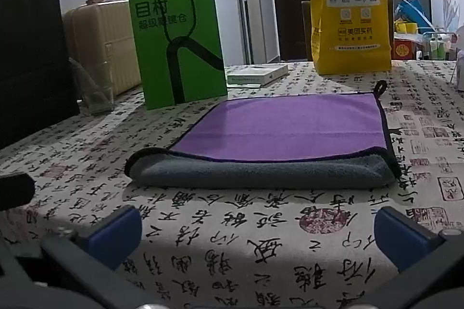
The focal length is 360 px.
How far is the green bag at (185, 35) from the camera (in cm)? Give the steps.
Physical span ≈ 16.4 cm
Edges: (135, 43), (218, 31)
Span in pixels = √((218 − 135)² + (43 − 31)²) = 84 px
Distance = focal length × physical span ÷ span in pixels = 360 × 16.4 ÷ 84 = 70.3 cm
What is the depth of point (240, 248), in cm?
26.5
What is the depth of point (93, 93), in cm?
70.2
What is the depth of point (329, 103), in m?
0.580
